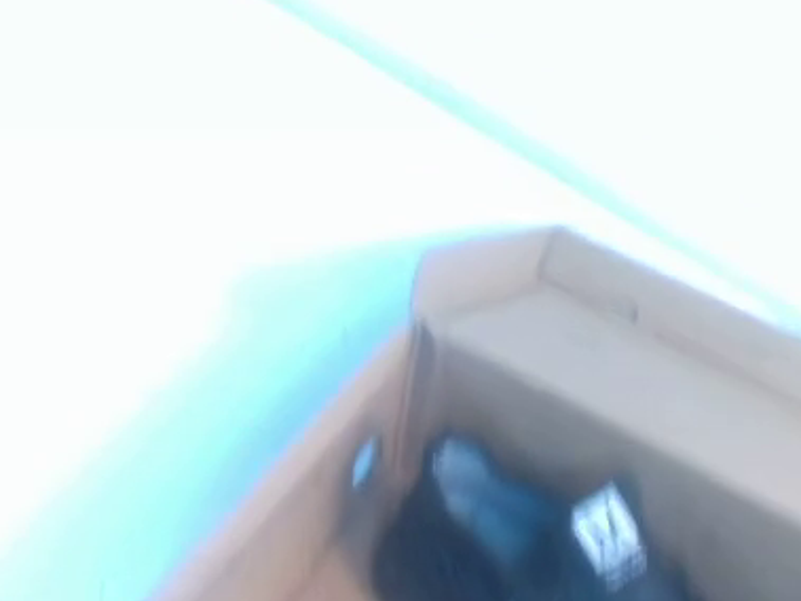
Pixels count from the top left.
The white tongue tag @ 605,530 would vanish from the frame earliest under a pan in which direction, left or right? left
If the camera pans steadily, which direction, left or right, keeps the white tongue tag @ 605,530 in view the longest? right
